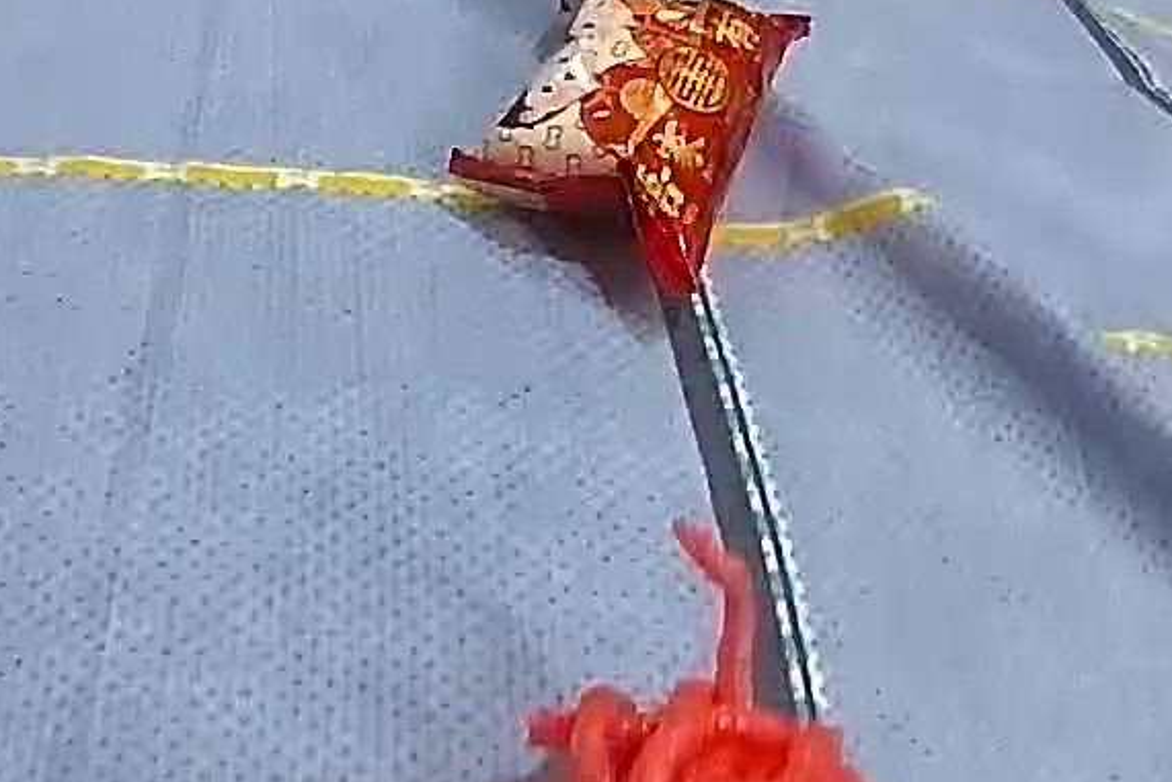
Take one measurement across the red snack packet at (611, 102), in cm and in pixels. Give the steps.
Real span ≈ 3.5 cm
Endpoints: (534, 70), (742, 158)
Span in pixels = sqrt((742 - 534)^2 + (158 - 70)^2) = 226 px
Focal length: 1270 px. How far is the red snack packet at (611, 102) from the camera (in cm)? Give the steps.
Depth = focal length * real span / span in pixels = 1270 * 3.5 / 226 = 19.7 cm
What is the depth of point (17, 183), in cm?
17.6
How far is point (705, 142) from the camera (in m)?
0.18
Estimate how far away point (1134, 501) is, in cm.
18.1
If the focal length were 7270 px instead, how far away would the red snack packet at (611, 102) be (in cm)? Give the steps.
Depth = focal length * real span / span in pixels = 7270 * 3.5 / 226 = 112.6 cm
